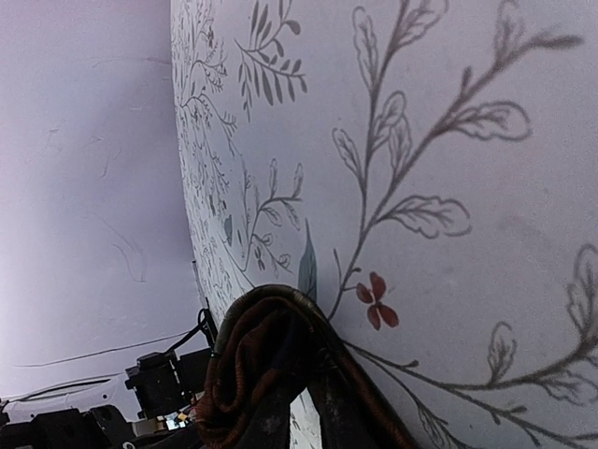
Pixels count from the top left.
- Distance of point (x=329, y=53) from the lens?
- 2.5 inches.
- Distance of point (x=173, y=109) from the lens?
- 17.9 inches.
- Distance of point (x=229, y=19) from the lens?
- 4.8 inches.
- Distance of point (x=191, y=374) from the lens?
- 15.9 inches.
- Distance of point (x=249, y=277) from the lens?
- 7.0 inches.
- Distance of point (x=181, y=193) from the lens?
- 20.6 inches.
